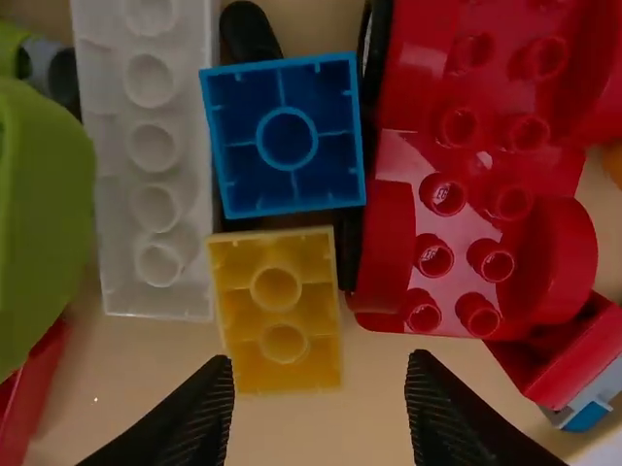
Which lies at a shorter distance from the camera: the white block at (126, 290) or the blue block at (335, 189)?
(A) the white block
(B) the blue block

(B)

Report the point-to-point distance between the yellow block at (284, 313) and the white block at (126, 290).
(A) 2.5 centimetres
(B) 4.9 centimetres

(B)

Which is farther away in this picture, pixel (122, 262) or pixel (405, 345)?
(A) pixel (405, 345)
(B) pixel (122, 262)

(A)

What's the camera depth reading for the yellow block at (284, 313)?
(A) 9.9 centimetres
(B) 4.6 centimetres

(A)

